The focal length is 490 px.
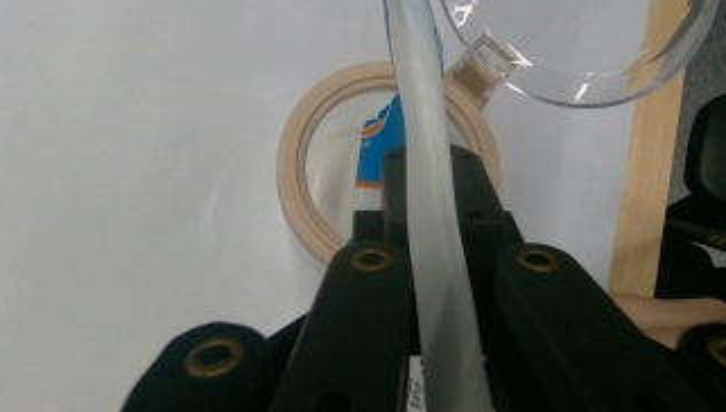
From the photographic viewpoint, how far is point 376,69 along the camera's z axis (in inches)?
6.84

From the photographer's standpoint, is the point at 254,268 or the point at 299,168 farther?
the point at 254,268

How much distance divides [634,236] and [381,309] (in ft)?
0.882

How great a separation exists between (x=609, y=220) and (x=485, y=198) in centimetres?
22.1

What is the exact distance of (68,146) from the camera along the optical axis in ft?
0.819

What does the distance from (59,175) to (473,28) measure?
208 mm

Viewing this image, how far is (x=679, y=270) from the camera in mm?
411

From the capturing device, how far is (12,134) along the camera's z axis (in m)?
0.247

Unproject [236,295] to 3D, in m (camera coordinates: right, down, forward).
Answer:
(-0.062, 0.044, 0.249)

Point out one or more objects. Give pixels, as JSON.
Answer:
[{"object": "pouch", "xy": [424, 84]}, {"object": "clear plastic cup", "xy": [575, 3]}]

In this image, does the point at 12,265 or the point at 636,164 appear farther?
the point at 636,164

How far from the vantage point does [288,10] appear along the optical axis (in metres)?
0.274

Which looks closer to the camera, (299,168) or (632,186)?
(299,168)

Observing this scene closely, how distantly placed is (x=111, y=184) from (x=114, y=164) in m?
0.010

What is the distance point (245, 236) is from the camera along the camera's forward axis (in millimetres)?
253

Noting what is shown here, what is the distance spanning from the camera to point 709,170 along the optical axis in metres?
0.335

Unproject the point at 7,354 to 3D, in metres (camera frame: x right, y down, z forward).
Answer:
(-0.160, 0.067, 0.233)

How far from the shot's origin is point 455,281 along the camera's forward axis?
8.4cm
